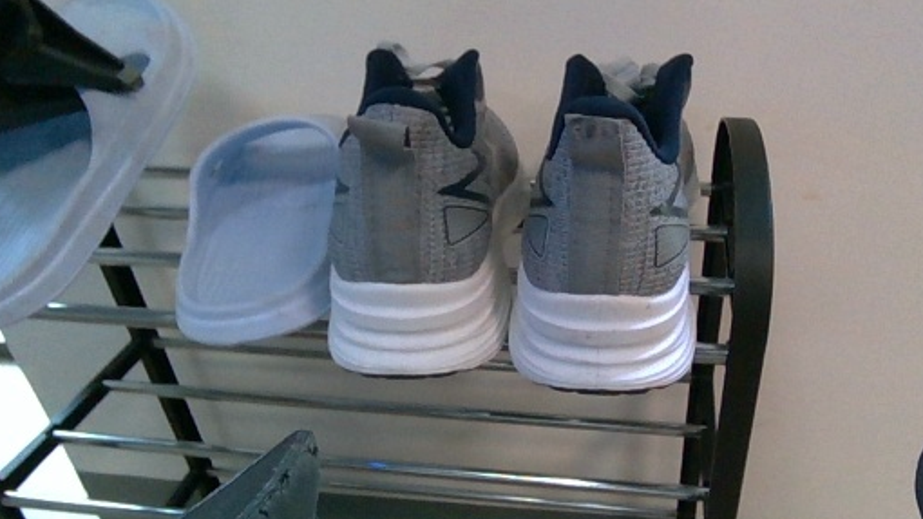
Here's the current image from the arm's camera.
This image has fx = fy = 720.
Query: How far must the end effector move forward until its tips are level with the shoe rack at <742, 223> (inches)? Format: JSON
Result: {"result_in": 7.9}
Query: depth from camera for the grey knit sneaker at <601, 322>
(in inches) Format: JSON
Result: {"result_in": 11.7}
